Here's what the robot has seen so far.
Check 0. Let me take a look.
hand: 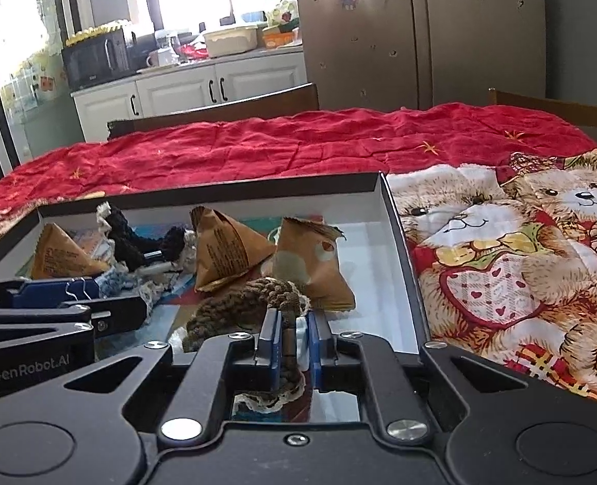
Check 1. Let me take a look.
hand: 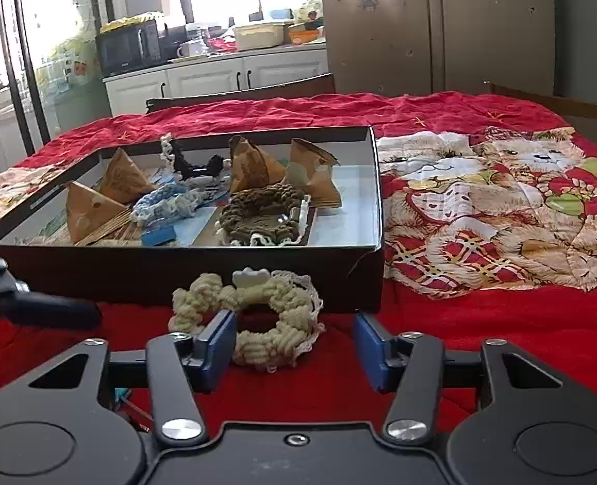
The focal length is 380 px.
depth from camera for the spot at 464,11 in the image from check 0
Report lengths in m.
1.049 metres.
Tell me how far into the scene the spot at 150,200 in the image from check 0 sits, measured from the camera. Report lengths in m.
0.297 metres.
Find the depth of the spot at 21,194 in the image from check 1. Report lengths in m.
0.442 metres.
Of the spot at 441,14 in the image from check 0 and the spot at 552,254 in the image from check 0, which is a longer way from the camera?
The spot at 441,14 in the image from check 0.
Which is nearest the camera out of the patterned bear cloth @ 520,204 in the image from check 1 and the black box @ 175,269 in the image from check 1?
The black box.
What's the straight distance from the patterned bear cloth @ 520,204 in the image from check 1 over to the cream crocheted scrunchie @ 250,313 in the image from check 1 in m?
0.233 metres.
